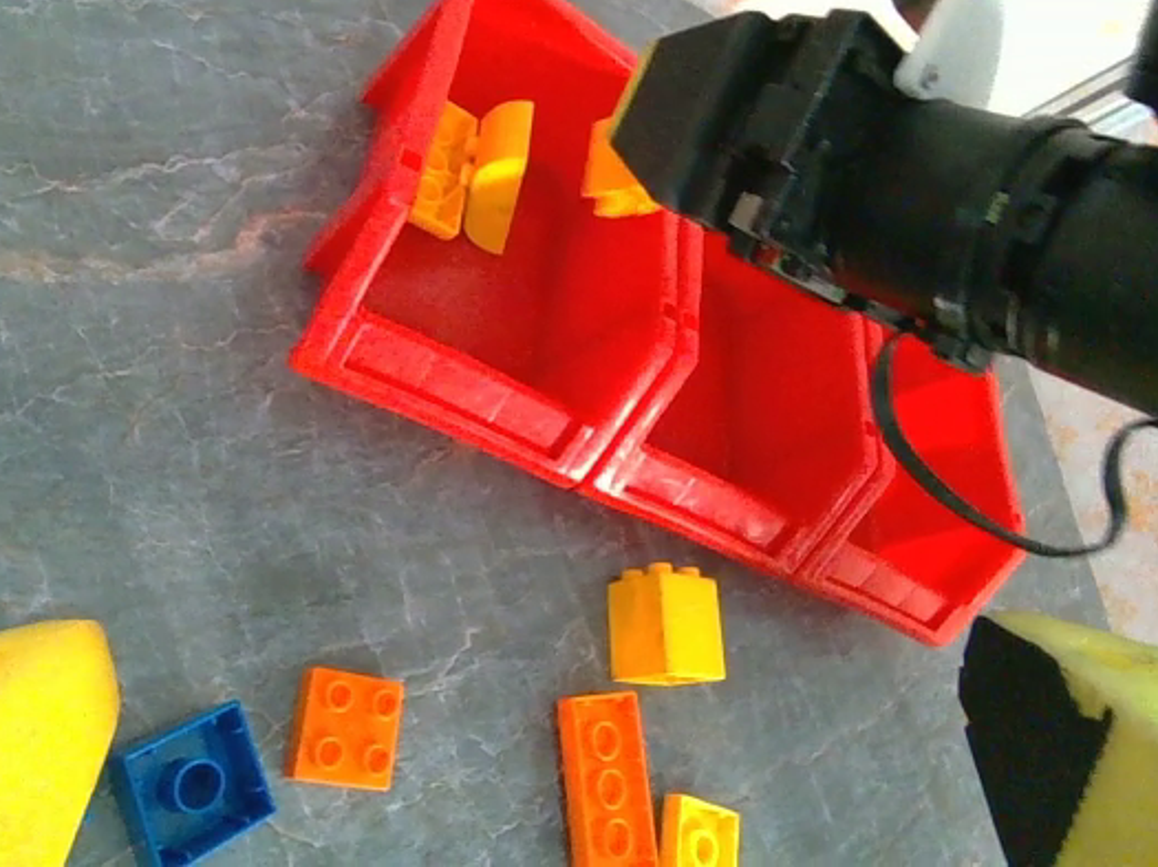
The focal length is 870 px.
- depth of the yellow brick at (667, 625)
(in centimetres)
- 32.9cm
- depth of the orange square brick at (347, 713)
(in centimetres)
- 26.6cm
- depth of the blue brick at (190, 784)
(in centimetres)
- 23.0cm
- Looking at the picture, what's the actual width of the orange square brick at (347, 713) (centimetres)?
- 3.3cm
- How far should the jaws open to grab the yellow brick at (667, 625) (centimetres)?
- 4.4cm
